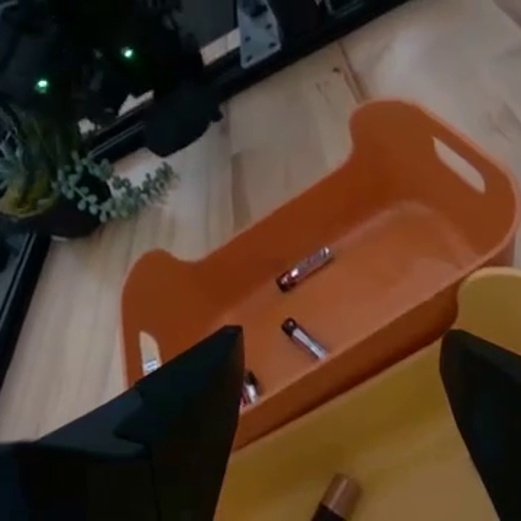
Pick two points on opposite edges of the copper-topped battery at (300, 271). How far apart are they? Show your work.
Real span ≈ 4.2 cm
Edges: (280, 286), (331, 250)
Span in the image = √((331 − 280)² + (286 − 250)²) = 62 px
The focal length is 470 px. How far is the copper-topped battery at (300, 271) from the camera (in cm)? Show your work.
Distance from the camera = focal length × real span / span in the image = 470 × 4.2 / 62 = 31.8 cm
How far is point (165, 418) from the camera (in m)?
0.064
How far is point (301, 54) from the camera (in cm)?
51.8
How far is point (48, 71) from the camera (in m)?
0.344
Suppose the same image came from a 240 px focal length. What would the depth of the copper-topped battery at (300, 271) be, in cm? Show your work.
Distance from the camera = focal length × real span / span in the image = 240 × 4.2 / 62 = 16.3 cm
